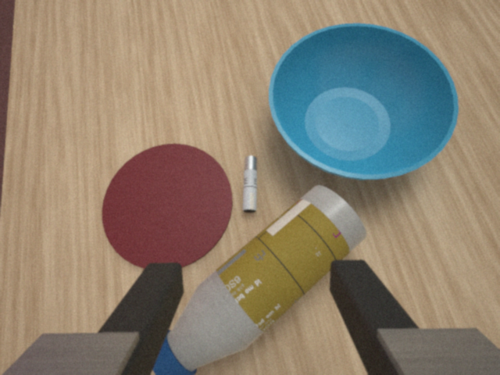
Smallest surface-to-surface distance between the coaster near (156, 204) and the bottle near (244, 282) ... 22 millimetres
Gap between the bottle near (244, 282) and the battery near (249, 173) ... 21 millimetres
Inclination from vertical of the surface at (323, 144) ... 85 degrees
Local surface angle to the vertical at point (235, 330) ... 61 degrees
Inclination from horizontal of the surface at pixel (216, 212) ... 0 degrees
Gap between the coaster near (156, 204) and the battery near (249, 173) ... 8 millimetres
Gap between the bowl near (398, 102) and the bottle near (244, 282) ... 10 millimetres
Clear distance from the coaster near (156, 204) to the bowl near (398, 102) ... 55 millimetres
